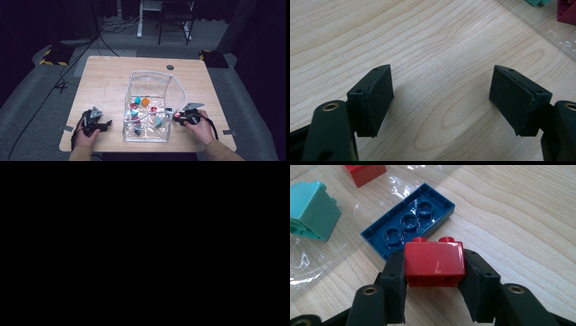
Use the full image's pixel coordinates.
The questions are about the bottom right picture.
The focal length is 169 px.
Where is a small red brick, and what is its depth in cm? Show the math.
Location: (434, 262)
Opposite edges: (404, 262), (464, 262)
Apparent size = 464 - 404 = 60 px
Physical size ≈ 2.7 cm
Depth = focal length · physical size / apparent size = 169 · 2.7 / 60 = 7.6 cm
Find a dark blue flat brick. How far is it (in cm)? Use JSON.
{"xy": [409, 224], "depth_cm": 12.4}
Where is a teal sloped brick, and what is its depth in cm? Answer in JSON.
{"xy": [303, 210], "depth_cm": 10.5}
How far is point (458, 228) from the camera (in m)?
0.130
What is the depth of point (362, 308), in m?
0.056
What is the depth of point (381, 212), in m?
0.139
